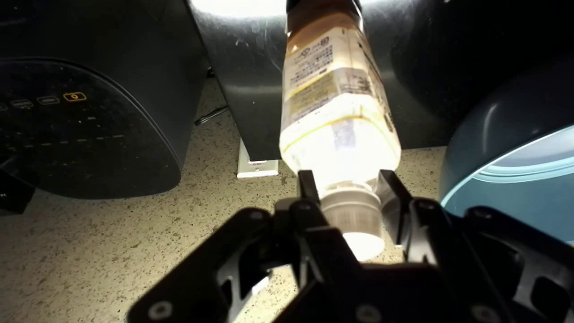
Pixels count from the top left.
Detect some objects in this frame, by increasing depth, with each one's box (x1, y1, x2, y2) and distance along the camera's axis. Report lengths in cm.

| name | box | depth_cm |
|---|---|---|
| black kitchen appliance | [0, 0, 208, 199] | 35.5 |
| black glossy panel | [0, 61, 180, 198] | 39.3 |
| blue bowl | [439, 53, 574, 242] | 41.8 |
| white outlet plate | [237, 140, 278, 178] | 54.6 |

